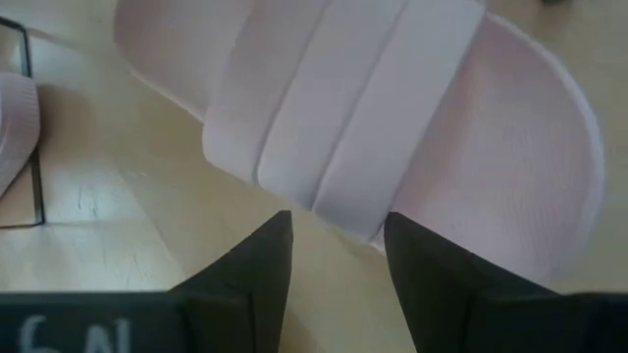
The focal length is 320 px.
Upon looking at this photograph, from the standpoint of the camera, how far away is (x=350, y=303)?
153mm

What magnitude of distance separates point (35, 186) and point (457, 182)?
1.155ft

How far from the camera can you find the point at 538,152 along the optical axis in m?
0.116

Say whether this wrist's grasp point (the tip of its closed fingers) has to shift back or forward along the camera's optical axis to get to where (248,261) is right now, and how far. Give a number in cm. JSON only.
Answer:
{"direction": "back", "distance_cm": 4.0}

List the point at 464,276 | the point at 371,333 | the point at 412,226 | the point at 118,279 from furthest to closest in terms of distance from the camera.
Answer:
the point at 118,279 > the point at 371,333 > the point at 412,226 > the point at 464,276

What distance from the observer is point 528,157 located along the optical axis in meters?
0.117

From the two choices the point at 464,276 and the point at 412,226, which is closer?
the point at 464,276

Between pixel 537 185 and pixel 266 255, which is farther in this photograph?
pixel 537 185

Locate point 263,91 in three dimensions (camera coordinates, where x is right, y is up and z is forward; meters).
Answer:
(-0.019, 0.032, 0.121)

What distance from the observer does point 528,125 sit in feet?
0.386

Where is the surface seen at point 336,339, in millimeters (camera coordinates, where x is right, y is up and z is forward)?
(11, -78, 155)

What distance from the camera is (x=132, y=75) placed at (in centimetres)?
23.9

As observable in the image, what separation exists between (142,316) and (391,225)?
3.08 inches

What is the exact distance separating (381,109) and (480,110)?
0.043 m

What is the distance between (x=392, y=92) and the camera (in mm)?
115

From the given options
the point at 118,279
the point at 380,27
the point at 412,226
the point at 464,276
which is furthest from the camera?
the point at 118,279

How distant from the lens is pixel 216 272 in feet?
0.212

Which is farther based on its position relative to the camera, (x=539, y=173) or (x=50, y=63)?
(x=50, y=63)

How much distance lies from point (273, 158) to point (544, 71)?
105 mm

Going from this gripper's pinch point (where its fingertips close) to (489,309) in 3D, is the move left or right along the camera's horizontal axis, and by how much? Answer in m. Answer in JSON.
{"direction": "right", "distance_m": 0.020}

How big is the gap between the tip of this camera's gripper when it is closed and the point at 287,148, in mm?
37

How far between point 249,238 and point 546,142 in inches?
4.30

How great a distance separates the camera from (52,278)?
0.894 feet

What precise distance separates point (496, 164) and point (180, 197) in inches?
7.10

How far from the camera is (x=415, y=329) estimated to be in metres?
0.085

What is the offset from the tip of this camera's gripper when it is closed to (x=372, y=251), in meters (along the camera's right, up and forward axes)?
(0.017, -0.016, 0.040)

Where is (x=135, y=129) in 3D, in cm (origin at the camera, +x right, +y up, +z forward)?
(-13.0, 3.5, 23.3)
